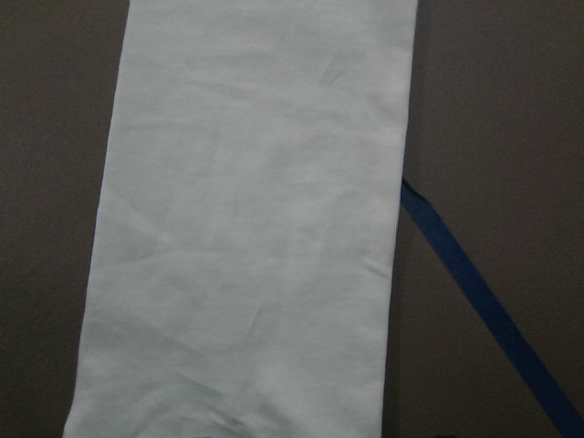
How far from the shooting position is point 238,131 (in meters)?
0.183

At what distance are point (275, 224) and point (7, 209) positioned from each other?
116mm

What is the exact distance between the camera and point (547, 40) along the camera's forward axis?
18.9cm

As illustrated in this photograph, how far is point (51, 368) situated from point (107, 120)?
106 millimetres

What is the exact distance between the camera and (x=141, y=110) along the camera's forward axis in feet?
0.612

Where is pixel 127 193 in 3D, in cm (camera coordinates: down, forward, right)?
(-1.2, 18.1, -7.0)

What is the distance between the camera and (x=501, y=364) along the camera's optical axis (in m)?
0.165

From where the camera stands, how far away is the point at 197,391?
166 millimetres

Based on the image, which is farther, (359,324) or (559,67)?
(559,67)

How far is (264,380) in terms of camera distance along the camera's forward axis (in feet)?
0.540

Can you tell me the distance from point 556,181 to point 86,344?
0.676 feet

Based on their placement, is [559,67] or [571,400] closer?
[571,400]

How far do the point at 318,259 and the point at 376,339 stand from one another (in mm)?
38

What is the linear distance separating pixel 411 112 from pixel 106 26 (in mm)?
146

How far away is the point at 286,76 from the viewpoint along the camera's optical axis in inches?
7.31

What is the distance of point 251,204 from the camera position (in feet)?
0.579

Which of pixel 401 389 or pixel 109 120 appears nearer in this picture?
pixel 401 389

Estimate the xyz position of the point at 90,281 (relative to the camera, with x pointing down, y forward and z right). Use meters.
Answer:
(0.025, 0.175, -0.083)

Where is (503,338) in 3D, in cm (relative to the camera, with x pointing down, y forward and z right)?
(4.6, 16.7, 8.3)

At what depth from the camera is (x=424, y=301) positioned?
17.0 centimetres

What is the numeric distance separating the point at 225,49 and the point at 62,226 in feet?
0.343
